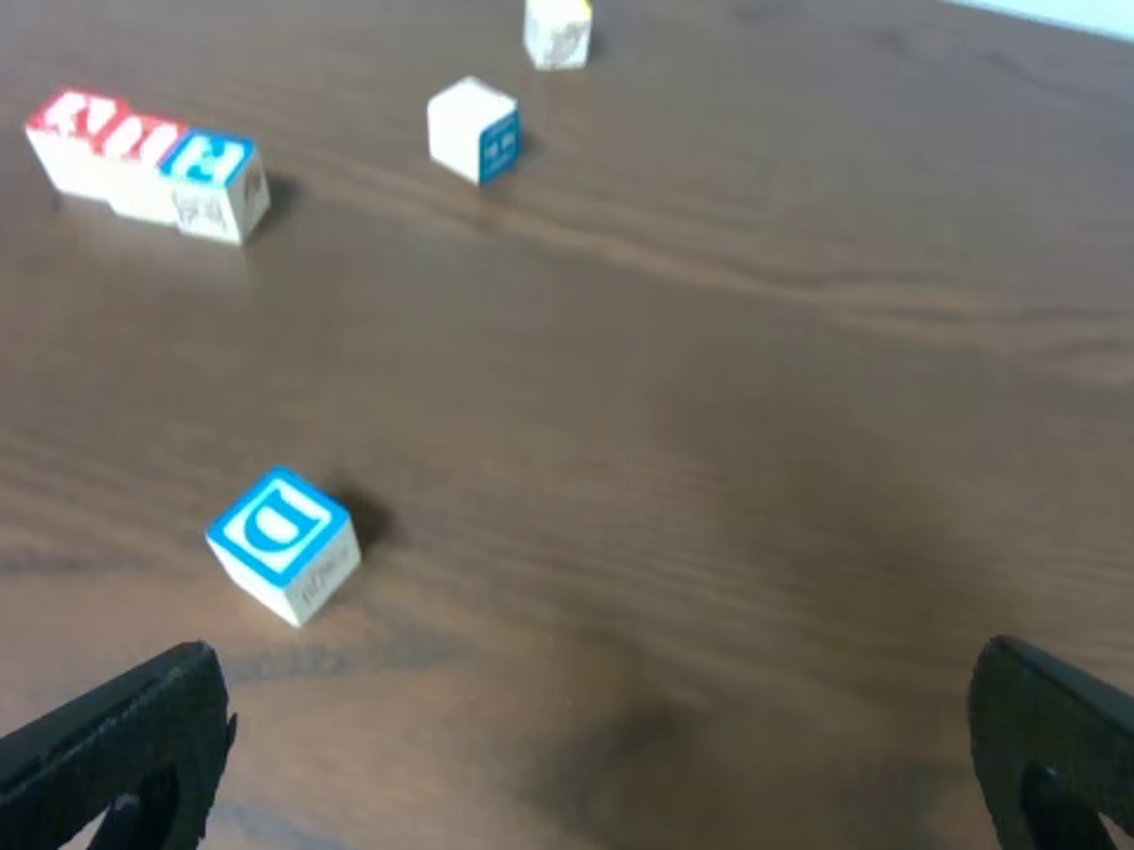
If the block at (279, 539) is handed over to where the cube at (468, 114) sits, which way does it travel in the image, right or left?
right
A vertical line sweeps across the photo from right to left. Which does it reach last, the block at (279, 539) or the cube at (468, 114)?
the block
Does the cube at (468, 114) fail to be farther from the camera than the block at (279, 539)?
no
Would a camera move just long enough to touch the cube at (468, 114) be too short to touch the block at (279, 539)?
no
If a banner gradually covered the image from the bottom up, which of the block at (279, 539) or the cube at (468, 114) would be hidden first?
the block
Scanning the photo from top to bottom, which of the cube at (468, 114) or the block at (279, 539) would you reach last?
the block
